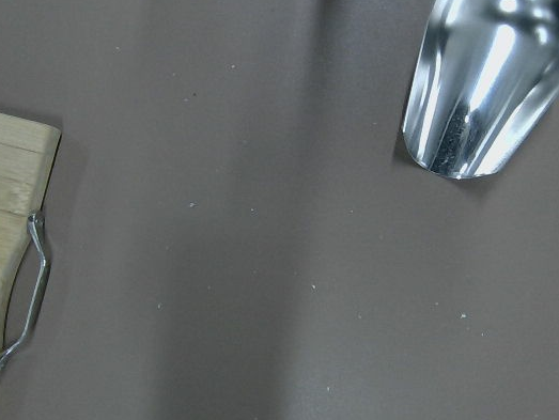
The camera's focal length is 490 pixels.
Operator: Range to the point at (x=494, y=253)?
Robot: roughly 33.6 cm
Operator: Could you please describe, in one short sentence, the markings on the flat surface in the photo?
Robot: The surface is dotted with small, pale specks.
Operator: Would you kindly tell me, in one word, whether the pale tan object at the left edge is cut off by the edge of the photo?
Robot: Yes
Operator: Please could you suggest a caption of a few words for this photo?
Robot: Shiny metal scoop above a dull surface
